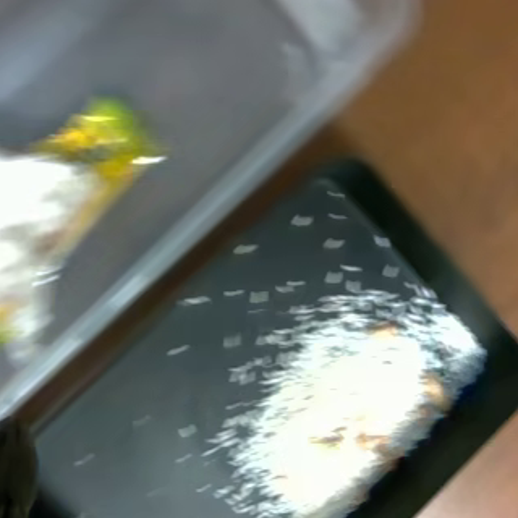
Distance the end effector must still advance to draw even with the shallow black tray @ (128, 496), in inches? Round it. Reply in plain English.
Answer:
Ignoring sideways offset, the shallow black tray @ (128, 496) is ahead of the fingertips along the tool axis by 6 inches.
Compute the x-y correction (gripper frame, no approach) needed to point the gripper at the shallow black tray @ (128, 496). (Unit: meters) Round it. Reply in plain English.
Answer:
Aligning the claw with the shallow black tray @ (128, 496) in the gripper frame takes 0.09 meters to the left and 0.18 meters down.
